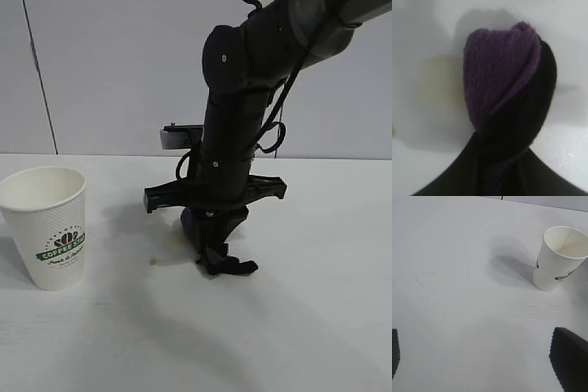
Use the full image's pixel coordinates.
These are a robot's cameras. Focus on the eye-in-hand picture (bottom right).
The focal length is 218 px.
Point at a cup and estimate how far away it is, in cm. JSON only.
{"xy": [560, 259], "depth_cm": 38.2}
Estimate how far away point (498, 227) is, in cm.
60.9
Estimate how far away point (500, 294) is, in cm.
46.2
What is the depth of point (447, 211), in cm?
62.8
